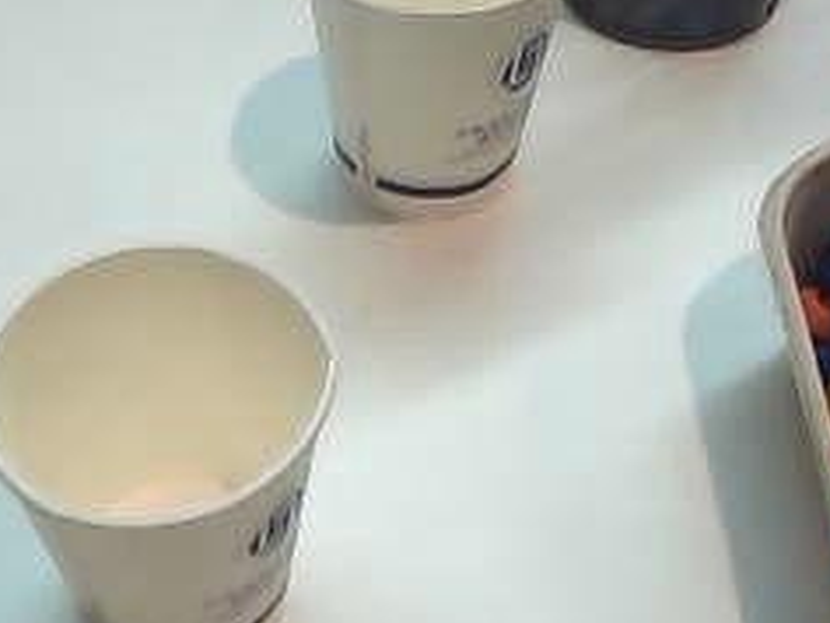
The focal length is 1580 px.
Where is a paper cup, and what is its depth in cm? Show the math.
Pixel: (152, 393)
Edges: (73, 266), (282, 594)
Size in pixels = √((282 − 73)² + (594 − 266)²) = 389 px
Actual size ≈ 8.8 cm
Distance = focal length × actual size ÷ size in pixels = 1580 × 8.8 ÷ 389 = 35.7 cm
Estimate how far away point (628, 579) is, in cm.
38.7
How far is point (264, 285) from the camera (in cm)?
34.0
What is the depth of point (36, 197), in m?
0.472
